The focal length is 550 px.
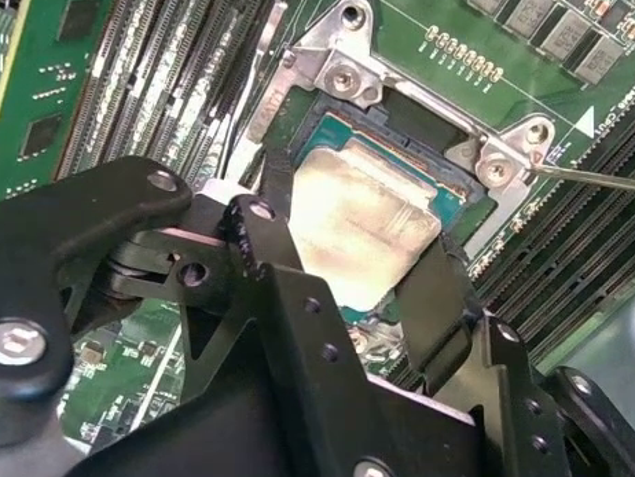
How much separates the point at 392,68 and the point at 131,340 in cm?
12.4

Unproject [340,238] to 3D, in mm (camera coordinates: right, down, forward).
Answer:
(6, 0, 147)

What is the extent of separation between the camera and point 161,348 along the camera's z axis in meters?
0.187

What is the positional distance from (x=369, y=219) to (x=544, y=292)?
6.4 centimetres

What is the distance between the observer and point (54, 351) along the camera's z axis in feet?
0.202

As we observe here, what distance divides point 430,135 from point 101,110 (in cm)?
8.5

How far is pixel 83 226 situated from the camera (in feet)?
0.273

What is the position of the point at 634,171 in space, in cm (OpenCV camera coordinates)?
(8.3, -1.8, 14.2)

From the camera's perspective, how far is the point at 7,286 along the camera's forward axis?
66 mm

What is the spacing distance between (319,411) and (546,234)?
0.113m

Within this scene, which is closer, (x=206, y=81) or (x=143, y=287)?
(x=143, y=287)

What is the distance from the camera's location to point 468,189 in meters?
0.146

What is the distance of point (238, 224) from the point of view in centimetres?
10.5

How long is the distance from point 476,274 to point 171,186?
3.89 inches

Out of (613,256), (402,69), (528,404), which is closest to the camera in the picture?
(528,404)

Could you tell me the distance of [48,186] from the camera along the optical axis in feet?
0.286

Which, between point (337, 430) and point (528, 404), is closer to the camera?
point (337, 430)

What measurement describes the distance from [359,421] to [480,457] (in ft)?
0.092

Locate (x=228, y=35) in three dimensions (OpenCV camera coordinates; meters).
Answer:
(-0.021, -0.048, 0.131)

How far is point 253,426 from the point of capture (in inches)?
2.68

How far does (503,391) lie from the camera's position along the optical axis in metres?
0.093

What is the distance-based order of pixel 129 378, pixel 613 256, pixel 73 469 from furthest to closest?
1. pixel 129 378
2. pixel 613 256
3. pixel 73 469
